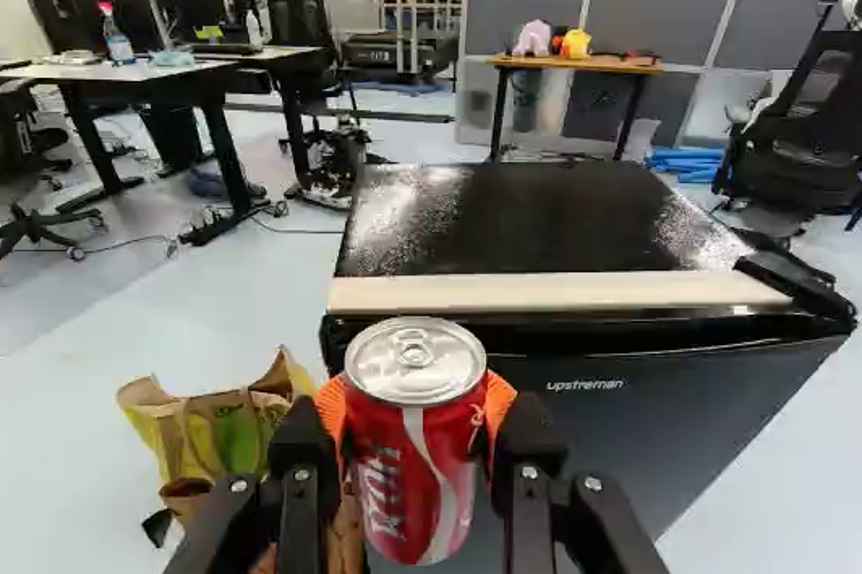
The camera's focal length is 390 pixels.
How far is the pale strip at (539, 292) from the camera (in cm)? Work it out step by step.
True span ≈ 42.3 cm
Edge pixels: (326, 296), (773, 289)
Span in pixels = √((773 − 326)² + (296 − 289)²) = 447 px
Depth = focal length × true span ÷ span in pixels = 390 × 42.3 ÷ 447 = 36.9 cm
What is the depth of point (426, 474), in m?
0.154
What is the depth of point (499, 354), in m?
0.340
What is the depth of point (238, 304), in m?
1.673
